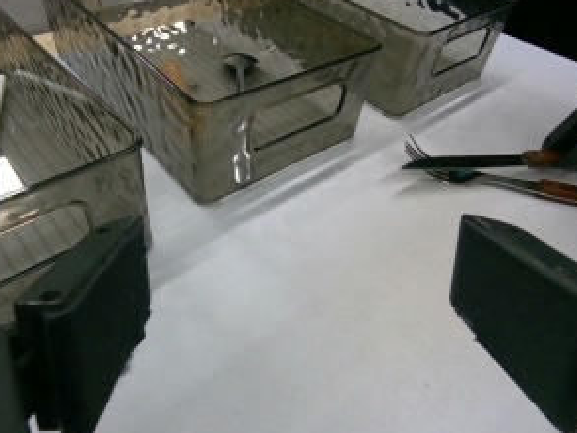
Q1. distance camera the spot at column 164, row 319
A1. 218 mm.

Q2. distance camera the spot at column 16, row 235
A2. 240 mm.

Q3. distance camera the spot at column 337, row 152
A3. 334 mm.

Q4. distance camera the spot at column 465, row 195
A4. 315 mm.

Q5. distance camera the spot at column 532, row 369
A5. 79 mm.

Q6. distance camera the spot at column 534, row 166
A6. 331 mm.

